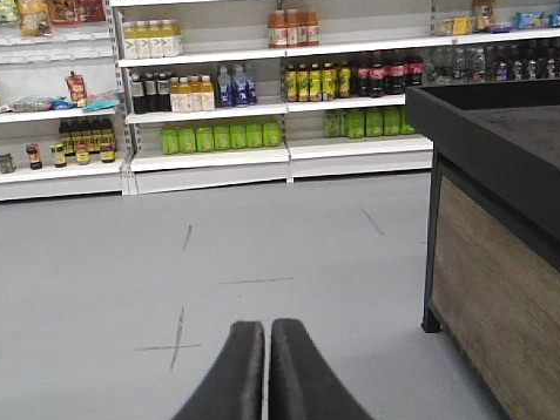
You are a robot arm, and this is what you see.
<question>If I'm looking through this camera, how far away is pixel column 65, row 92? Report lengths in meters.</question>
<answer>3.38</answer>
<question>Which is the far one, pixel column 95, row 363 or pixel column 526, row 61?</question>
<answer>pixel column 526, row 61</answer>
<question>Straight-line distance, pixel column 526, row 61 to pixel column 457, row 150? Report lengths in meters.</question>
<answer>2.26</answer>
